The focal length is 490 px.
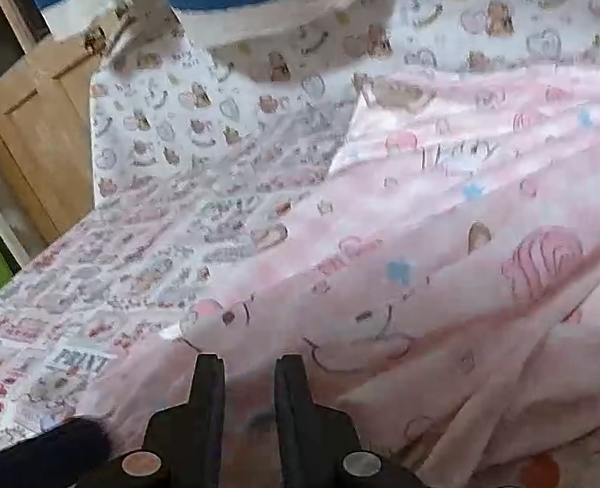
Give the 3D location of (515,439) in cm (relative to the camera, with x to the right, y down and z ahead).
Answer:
(6.0, 5.3, 11.9)

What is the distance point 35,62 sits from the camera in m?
0.972

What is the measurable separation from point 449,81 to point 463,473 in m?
0.295

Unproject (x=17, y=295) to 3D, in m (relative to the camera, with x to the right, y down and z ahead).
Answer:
(-0.274, 0.051, 0.420)

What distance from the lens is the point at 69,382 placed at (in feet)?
0.779

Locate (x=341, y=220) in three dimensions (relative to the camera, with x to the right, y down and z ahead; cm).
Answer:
(2.1, -1.1, 24.5)

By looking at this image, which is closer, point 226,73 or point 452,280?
point 452,280

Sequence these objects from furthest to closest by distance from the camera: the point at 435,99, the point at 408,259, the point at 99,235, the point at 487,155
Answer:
the point at 99,235 > the point at 435,99 > the point at 487,155 > the point at 408,259

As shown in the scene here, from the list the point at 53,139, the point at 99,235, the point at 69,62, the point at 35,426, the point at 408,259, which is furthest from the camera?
the point at 53,139

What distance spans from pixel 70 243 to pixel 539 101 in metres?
0.461

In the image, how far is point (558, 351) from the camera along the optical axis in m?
0.130

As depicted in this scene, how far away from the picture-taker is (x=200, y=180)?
481 millimetres

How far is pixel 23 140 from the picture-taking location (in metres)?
1.178

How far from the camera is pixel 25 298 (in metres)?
0.406

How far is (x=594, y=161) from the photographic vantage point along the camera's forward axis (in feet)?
0.646

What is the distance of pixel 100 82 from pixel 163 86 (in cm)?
12.3

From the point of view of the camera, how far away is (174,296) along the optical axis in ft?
0.907

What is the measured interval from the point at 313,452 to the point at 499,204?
0.509 ft

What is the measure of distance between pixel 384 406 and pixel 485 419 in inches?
1.22

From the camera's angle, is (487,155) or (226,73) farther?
(226,73)

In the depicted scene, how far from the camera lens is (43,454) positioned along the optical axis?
0.112m

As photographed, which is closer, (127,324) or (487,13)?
(127,324)

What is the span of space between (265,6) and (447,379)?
383mm
